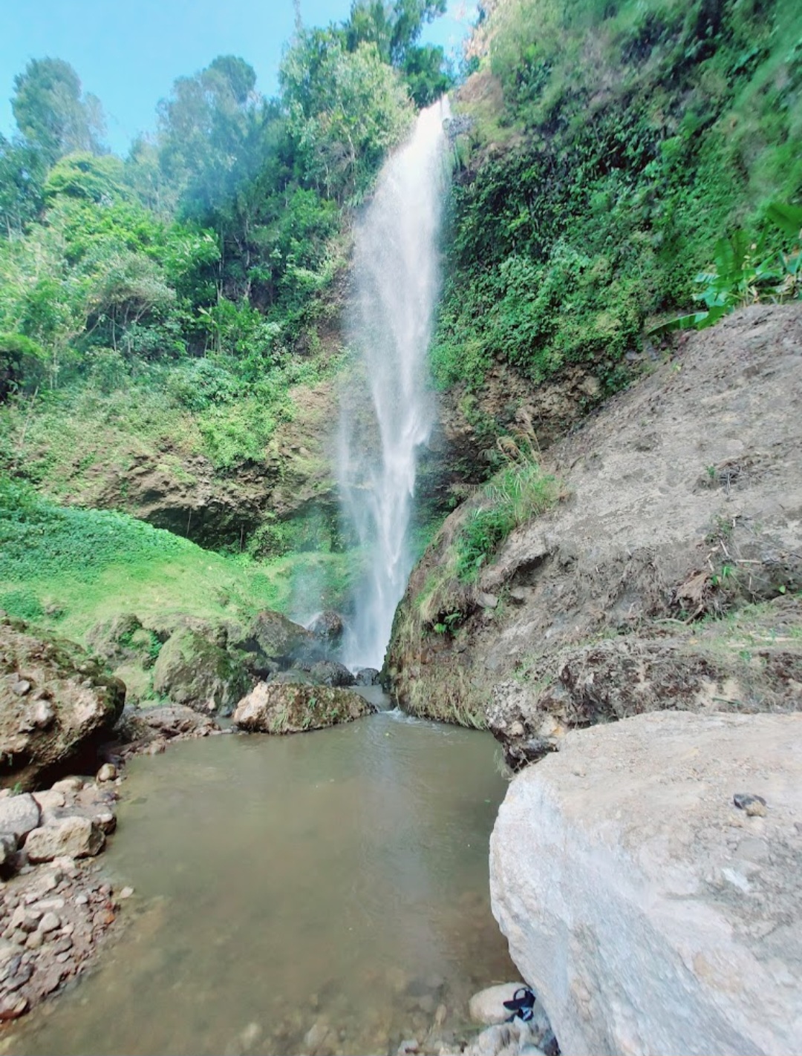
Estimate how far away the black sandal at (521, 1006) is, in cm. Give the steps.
Opposite edges: (524, 986), (524, 1022)
Real size ≈ 13.5 cm
Size in the image = 1022 − 986 = 36 px
Focal length ≈ 490 px
Depth = focal length × real size ÷ size in the image = 490 × 13.5 ÷ 36 = 183.8 cm
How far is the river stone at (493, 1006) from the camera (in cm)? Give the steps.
Opposite edges: (471, 1020), (523, 984)
Real size ≈ 25.3 cm
Size in the image = √((523 − 471)² + (1020 − 984)²) = 63 px
Depth = focal length × real size ÷ size in the image = 490 × 25.3 ÷ 63 = 196.8 cm
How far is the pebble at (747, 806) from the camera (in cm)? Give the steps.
Opposite edges: (733, 804), (766, 807)
Real size ≈ 8.5 cm
Size in the image = √((766 − 733)² + (807 − 804)²) = 33 px
Depth = focal length × real size ÷ size in the image = 490 × 8.5 ÷ 33 = 126.2 cm
